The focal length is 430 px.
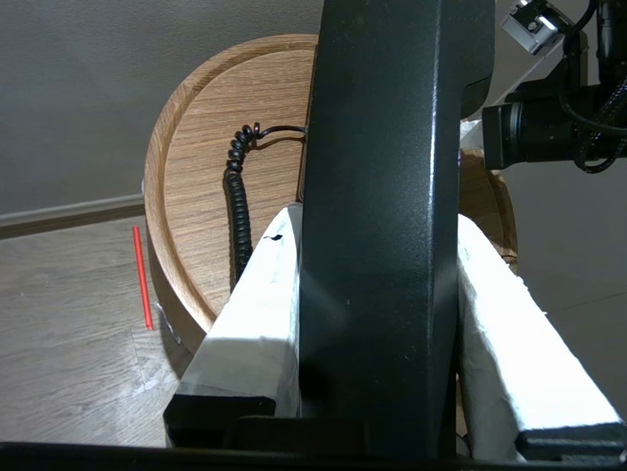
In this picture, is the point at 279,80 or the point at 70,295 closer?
the point at 279,80

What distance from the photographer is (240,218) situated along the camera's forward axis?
0.377 meters

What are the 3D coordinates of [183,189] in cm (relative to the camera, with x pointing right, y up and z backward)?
(-12.0, 4.2, -39.9)

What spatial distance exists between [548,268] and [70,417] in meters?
1.061

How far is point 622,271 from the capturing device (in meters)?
0.819

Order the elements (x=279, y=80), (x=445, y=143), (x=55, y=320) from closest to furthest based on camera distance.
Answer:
(x=445, y=143)
(x=279, y=80)
(x=55, y=320)

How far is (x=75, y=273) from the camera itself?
93.8cm

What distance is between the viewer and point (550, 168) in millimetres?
908

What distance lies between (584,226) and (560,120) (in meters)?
0.663

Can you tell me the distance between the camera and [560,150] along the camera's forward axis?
1.097ft

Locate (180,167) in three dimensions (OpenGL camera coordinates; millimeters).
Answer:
(-125, 64, -407)

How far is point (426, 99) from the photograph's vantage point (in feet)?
0.309

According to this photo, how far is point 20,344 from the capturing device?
0.851 metres

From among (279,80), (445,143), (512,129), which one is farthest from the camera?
(279,80)

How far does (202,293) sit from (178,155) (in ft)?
0.448

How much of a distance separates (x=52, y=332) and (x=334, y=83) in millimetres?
966

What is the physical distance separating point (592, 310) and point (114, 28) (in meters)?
1.014

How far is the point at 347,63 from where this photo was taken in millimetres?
104

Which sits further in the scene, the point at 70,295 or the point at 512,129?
the point at 70,295

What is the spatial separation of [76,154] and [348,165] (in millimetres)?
766

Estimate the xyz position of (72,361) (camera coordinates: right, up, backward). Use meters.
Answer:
(-0.482, -0.252, -0.862)

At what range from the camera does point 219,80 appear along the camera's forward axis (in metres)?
0.458

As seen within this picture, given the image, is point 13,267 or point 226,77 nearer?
point 226,77
